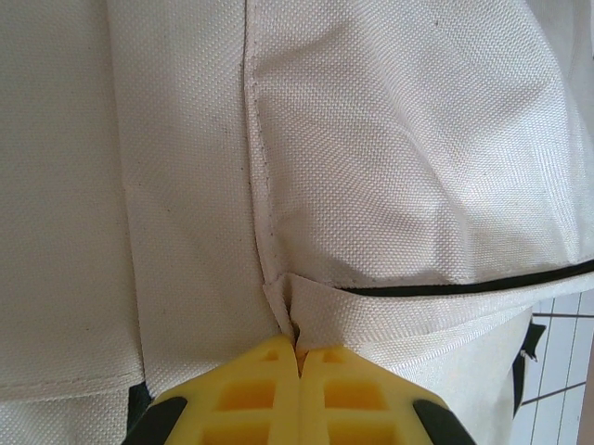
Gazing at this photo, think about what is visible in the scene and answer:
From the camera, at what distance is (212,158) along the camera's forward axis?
0.309ft

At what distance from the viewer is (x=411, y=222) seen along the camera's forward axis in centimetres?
10.8

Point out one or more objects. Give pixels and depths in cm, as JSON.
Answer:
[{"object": "bag", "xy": [370, 139], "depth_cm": 10.4}]

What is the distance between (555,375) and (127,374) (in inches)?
21.68

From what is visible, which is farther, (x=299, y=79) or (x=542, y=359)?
(x=542, y=359)

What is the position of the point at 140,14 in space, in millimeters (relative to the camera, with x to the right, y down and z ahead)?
(-36, -49, 85)

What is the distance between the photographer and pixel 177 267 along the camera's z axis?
95 mm

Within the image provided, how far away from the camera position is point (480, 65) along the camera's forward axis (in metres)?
0.128

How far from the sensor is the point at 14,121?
0.272ft

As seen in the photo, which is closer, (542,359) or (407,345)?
(407,345)

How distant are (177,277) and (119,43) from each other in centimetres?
5.8

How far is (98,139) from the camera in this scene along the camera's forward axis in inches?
3.53

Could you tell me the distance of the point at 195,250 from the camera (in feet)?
0.315

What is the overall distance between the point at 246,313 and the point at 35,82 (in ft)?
0.246

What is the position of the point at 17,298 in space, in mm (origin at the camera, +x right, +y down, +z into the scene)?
(-64, 17, 84)

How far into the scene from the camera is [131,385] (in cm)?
9.2

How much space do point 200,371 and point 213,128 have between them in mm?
63
